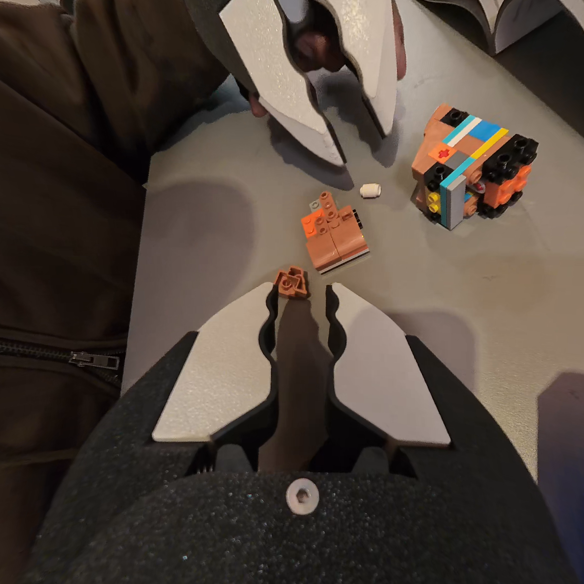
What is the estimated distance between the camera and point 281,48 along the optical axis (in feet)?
0.465

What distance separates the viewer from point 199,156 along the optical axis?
0.290m

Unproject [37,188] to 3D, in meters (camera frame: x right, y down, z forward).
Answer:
(-0.193, -0.078, 0.223)

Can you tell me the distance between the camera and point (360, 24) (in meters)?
0.130

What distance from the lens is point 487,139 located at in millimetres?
115

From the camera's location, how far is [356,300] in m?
0.112

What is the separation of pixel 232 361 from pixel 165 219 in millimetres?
243

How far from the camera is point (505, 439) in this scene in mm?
60

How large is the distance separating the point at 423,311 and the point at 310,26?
17.8cm

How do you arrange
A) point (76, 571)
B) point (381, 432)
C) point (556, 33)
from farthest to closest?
point (556, 33) → point (381, 432) → point (76, 571)

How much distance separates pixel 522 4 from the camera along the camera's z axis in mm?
144

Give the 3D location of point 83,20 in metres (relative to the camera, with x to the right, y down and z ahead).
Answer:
(-0.175, -0.229, 0.253)

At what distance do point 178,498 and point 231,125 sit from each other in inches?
12.12

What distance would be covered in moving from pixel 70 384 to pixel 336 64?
28.4 centimetres

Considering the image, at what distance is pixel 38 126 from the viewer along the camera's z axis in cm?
23.8

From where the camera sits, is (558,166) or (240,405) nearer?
(240,405)

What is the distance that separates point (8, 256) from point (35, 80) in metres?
0.168

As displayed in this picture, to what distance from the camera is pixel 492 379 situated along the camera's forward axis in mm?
113

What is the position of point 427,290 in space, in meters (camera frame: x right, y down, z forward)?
(0.070, 0.000, 0.138)

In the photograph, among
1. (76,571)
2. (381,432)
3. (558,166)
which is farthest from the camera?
(558,166)

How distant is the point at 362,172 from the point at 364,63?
2.35 inches

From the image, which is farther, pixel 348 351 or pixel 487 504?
pixel 348 351
